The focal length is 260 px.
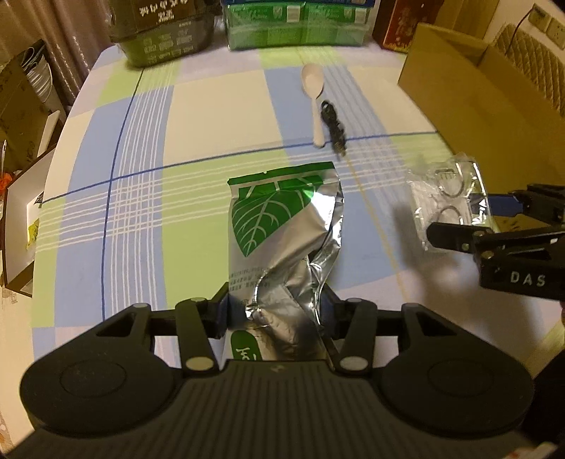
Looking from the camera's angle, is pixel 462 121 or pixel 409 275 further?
pixel 462 121

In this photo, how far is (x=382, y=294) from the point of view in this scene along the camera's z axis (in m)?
0.230

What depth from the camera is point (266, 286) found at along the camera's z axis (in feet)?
0.399

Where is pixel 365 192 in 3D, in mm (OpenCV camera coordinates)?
(95, -36, 277)

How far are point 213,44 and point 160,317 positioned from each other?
1.647 ft

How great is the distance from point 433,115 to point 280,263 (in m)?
0.353

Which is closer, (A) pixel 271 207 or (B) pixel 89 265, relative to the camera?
(A) pixel 271 207

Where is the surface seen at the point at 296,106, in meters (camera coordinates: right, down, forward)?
(0.024, -0.159, 0.331)

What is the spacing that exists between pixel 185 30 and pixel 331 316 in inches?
18.33

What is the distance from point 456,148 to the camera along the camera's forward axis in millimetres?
301

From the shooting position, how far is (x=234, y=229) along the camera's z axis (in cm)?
14.4

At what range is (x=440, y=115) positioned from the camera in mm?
306

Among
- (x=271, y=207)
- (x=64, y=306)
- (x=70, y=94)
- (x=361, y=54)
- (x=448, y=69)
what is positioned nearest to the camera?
(x=271, y=207)

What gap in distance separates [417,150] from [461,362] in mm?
323

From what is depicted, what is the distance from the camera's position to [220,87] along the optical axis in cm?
34.6

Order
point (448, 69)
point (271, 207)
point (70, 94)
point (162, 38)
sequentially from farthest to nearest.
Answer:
point (70, 94) > point (162, 38) > point (448, 69) > point (271, 207)

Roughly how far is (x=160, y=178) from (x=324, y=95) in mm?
251

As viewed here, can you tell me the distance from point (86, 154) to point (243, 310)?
1.103 feet

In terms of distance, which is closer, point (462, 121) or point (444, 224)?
point (444, 224)

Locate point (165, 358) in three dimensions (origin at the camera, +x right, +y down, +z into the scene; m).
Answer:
(-0.100, 0.118, 0.196)

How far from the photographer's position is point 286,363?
62 millimetres

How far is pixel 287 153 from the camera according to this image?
29.6 cm

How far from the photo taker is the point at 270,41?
38.8 centimetres
